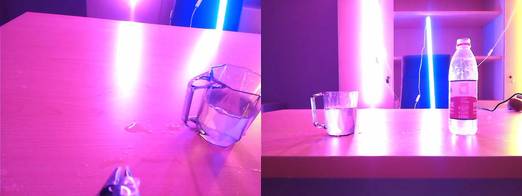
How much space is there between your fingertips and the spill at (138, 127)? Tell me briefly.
Approximately 215mm.
